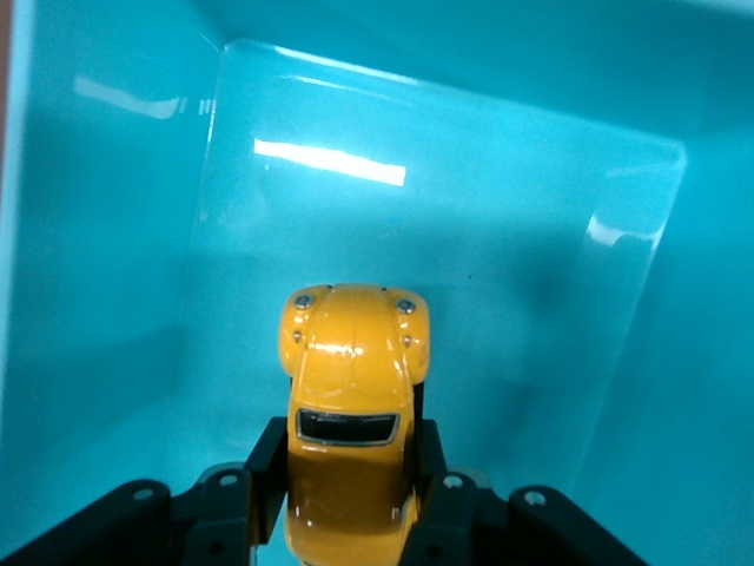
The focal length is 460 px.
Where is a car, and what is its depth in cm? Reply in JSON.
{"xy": [351, 407], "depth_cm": 13.1}
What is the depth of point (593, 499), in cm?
22.8
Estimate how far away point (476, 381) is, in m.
0.234
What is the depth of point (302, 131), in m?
0.214
